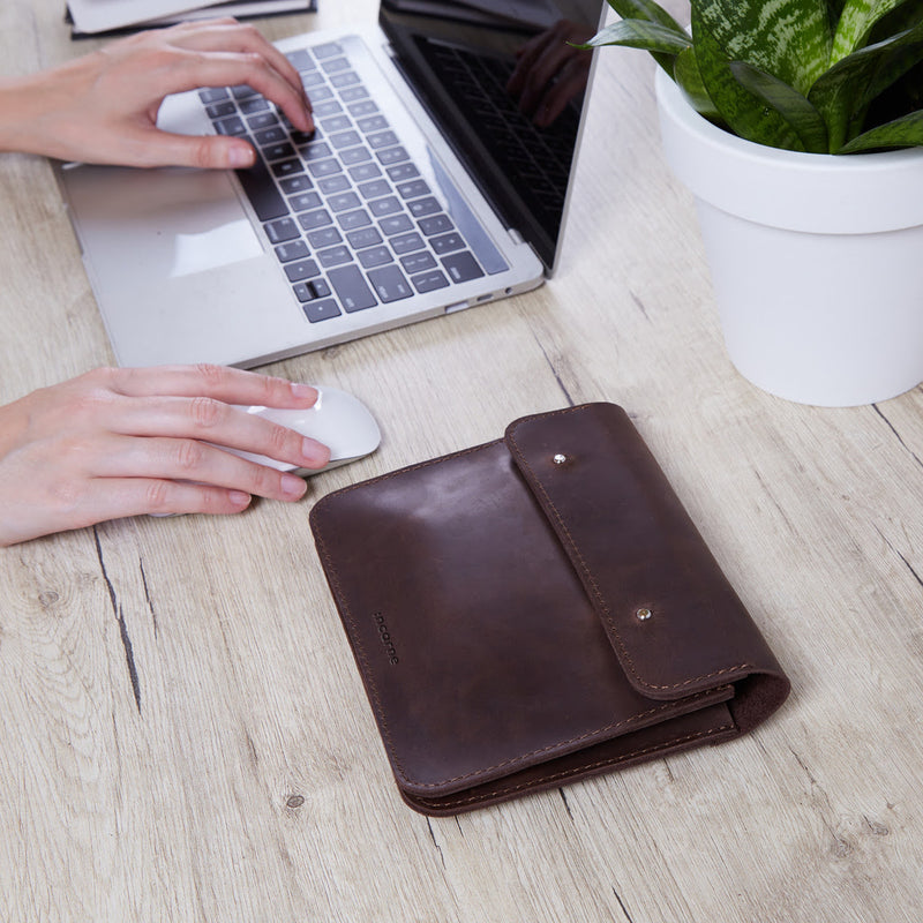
What is the depth value of the keyboard key at (262, 192)? A rough figure will do.
33 inches
Please check if the brown leather case's width goes beyond 3 inches.
yes
What distance is the computer mouse at (324, 428) from the camera at? A rough figure will do.
27 inches
which of the laptop keyboard and the brown leather case does the camera see from farther away
the laptop keyboard
